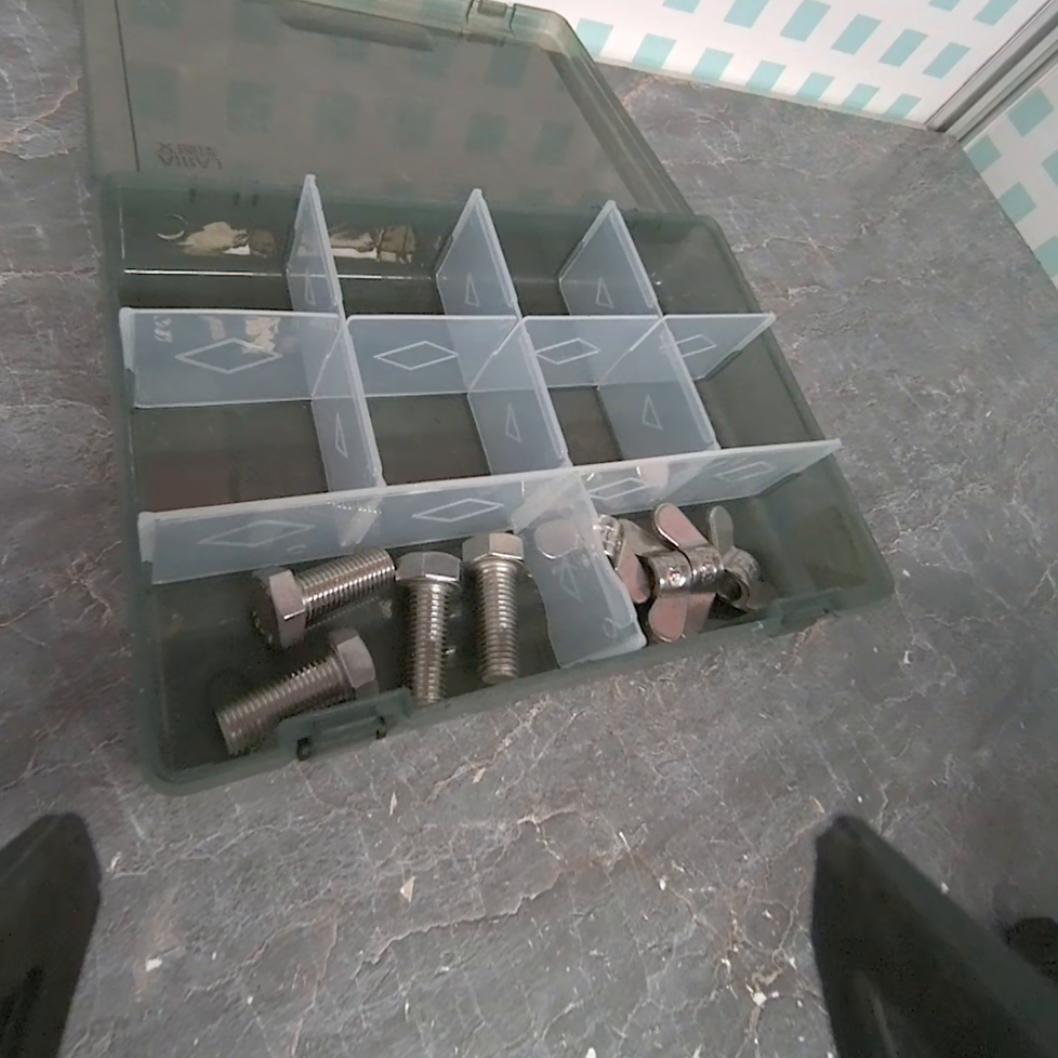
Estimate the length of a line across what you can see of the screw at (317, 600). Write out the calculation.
Actual size: about 4.5 cm
Opposite edges: (253, 613), (378, 589)
Apparent size = sqrt((378 - 253)^2 + (613 - 589)^2) = 127 px
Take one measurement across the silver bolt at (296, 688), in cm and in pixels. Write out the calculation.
Actual size: about 5.0 cm
Opposite edges: (217, 723), (370, 656)
Apparent size = sqrt((370 - 217)^2 + (723 - 656)^2) = 167 px
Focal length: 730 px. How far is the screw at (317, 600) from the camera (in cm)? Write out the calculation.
Distance from the camera = focal length * actual size / apparent size = 730 * 4.5 / 127 = 25.9 cm
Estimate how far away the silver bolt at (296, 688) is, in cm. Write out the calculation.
Distance from the camera = focal length * actual size / apparent size = 730 * 5.0 / 167 = 21.9 cm
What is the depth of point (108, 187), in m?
0.259
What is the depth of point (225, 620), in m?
0.251
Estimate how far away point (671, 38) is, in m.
0.561
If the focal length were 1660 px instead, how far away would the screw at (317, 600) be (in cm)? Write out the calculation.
Distance from the camera = focal length * actual size / apparent size = 1660 * 4.5 / 127 = 58.8 cm
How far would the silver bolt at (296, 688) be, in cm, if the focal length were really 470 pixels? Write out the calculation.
Distance from the camera = focal length * actual size / apparent size = 470 * 5.0 / 167 = 14.1 cm
